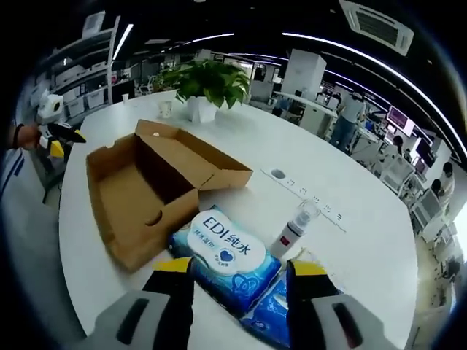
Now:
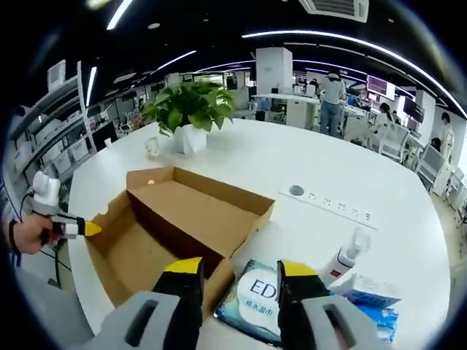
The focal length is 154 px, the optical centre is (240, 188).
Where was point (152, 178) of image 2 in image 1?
[158, 131]
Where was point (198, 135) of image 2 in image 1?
[208, 108]
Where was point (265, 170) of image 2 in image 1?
[258, 151]
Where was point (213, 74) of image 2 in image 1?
[244, 61]
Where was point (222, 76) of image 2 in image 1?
[252, 66]
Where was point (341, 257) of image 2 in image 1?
[291, 223]
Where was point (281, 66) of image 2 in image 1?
[311, 72]
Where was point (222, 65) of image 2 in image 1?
[255, 55]
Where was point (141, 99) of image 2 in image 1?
[167, 66]
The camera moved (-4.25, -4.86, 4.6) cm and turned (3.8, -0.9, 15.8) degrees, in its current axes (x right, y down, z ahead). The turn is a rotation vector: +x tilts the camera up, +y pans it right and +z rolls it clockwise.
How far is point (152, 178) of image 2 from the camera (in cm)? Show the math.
Match in image 1: (158, 131)
Lens distortion: too large to triangulate
Estimated depth ≈ 35.0 cm
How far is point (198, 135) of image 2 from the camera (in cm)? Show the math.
Match in image 1: (208, 108)
Lens distortion: too large to triangulate
Estimated depth ≈ 58.3 cm
